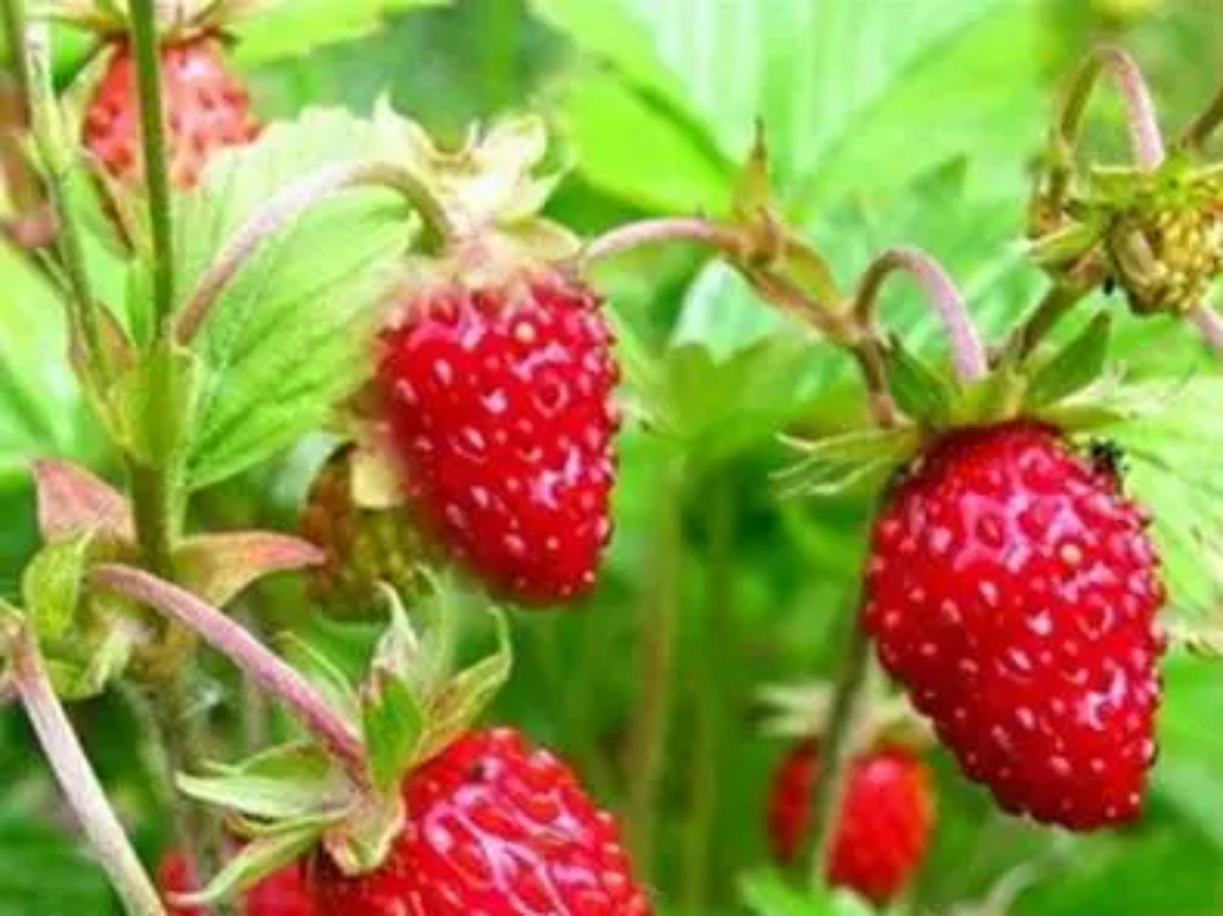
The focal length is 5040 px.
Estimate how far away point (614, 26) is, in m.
0.277
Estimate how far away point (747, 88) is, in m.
0.274
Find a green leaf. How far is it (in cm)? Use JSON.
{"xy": [286, 292], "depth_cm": 22.0}
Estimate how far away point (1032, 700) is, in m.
0.215
